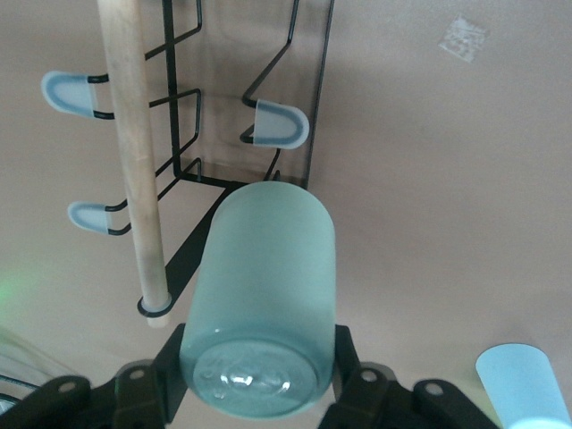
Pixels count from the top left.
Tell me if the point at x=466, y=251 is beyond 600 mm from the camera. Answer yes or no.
No
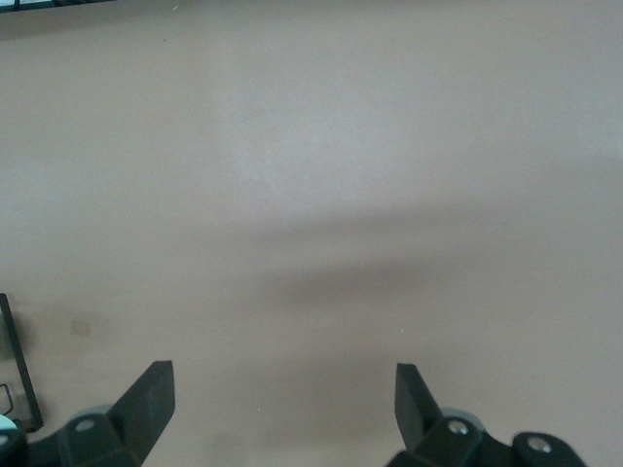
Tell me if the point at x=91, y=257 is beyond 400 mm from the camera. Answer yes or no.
Yes
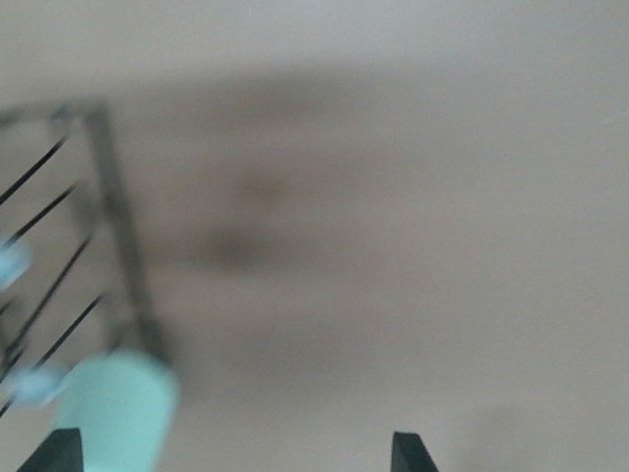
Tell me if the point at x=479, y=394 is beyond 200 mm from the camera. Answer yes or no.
Yes
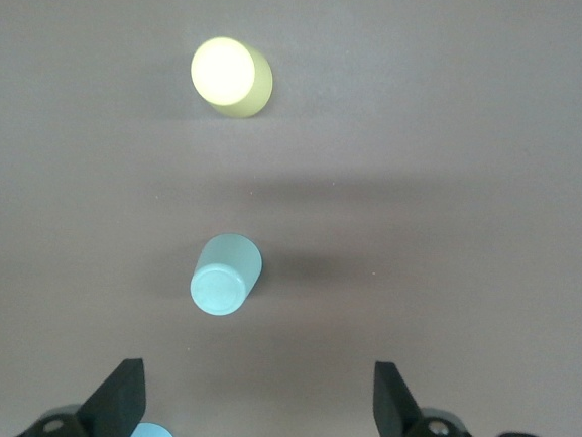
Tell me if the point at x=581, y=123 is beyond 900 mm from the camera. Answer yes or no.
No
